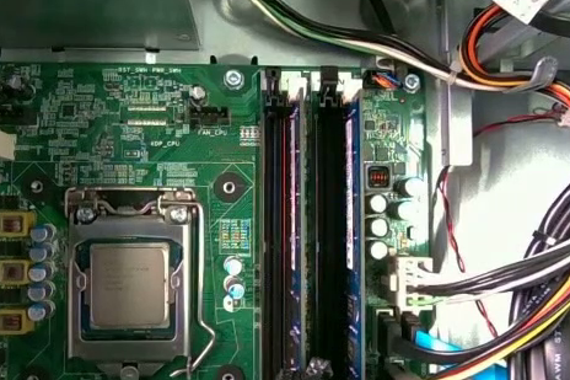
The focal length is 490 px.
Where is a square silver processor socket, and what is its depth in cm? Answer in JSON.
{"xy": [128, 273], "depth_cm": 18.5}
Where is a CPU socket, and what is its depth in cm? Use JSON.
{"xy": [136, 236], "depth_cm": 18.6}
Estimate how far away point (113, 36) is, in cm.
18.9
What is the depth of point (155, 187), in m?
0.189
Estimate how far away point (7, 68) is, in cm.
19.1
